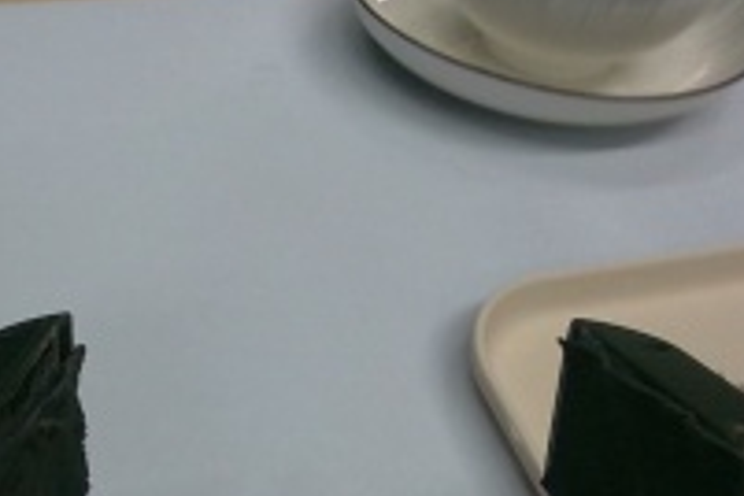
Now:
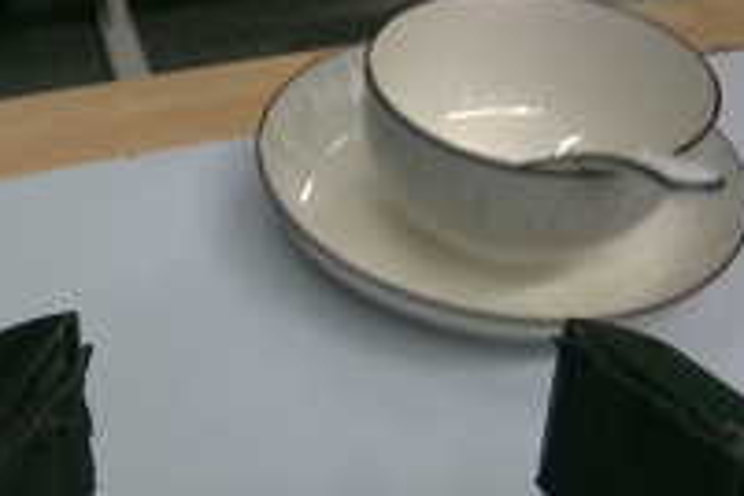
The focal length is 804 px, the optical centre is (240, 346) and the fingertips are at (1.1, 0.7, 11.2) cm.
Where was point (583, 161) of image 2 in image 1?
out of view
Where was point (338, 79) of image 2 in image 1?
out of view
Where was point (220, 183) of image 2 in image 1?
[302, 12]
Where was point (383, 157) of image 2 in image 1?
out of view
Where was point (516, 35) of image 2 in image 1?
out of view
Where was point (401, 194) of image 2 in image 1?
[474, 5]
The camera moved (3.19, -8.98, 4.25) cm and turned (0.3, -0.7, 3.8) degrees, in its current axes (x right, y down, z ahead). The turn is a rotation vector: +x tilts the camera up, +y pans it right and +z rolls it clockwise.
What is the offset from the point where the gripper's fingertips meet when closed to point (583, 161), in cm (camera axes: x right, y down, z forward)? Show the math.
In image 1: out of view, so can't triangulate
Depth by eye ≈ 22.9 cm
Right of the camera = (x - centre x) × depth / focal length = (583 - 240) × 22.9 / 804 = 9.8 cm
Down from the camera = (y - centre y) × depth / focal length = (161 - 346) × 22.9 / 804 = -5.3 cm
From the fingertips = (right, down, depth) - fingertips = (9.8, -5.3, 22.9) - (1.1, 0.7, 11.2) = (8.7, -6.0, 11.7) cm
Is that point where the fingertips would close? no
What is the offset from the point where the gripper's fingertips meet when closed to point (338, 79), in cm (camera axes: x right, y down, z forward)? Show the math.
In image 1: out of view, so can't triangulate
Depth by eye ≈ 34.4 cm
Right of the camera = (x - centre x) × depth / focal length = (338 - 240) × 34.4 / 804 = 4.2 cm
Down from the camera = (y - centre y) × depth / focal length = (79 - 346) × 34.4 / 804 = -11.4 cm
From the fingertips = (right, down, depth) - fingertips = (4.2, -11.4, 34.4) - (1.1, 0.7, 11.2) = (3.1, -12.1, 23.2) cm
Is that point where the fingertips would close? no
